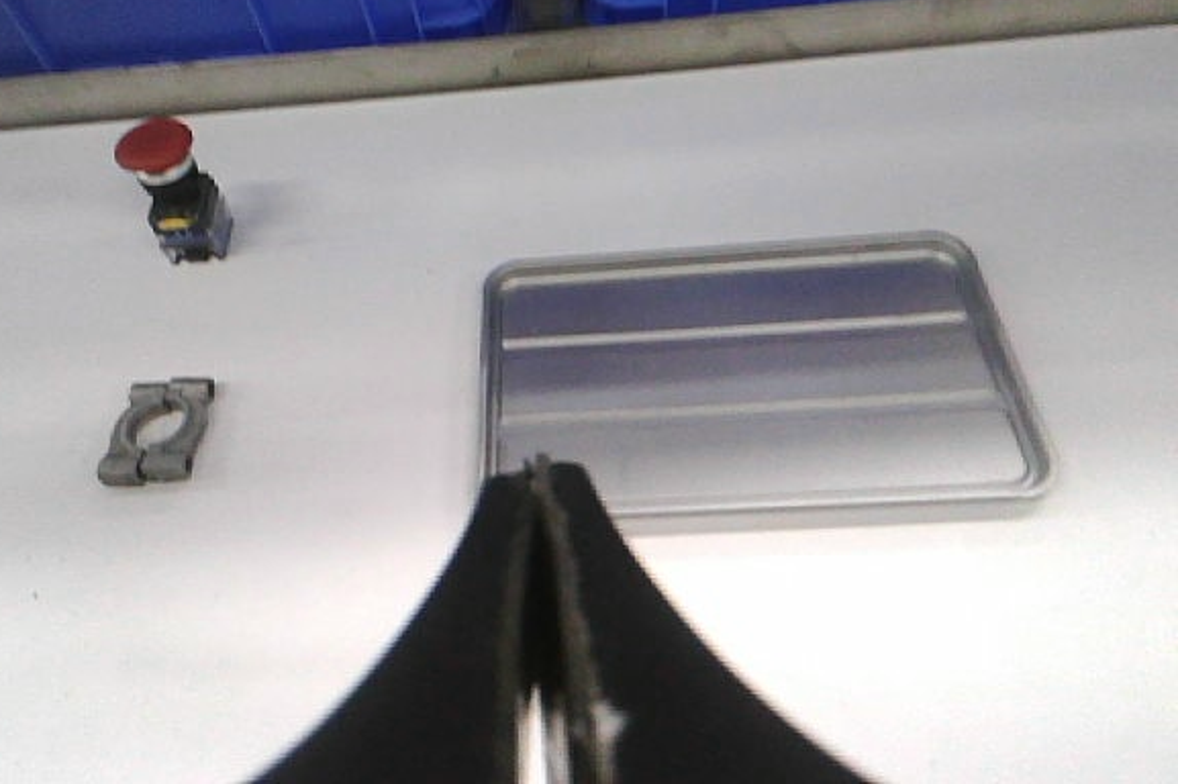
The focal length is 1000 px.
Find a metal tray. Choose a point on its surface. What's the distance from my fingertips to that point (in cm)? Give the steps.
Where the fingertips would meet: at (543, 546), depth ≈ 11.7 cm
Metal tray: at (840, 374), depth ≈ 44.9 cm
Ahead = object depth − fingertip depth = 44.9 − 11.7 = 33.2 cm
Right of the fingertips ≈ 14.0 cm
Down from the fingertips ≈ 1.4 cm
Straight-line distance = √(ahead² + right² + down²) = √(33.2² + 14.0² + 1.4²) = 36.1 cm
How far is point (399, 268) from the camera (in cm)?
52.5
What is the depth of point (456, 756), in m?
0.064
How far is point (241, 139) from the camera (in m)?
0.610
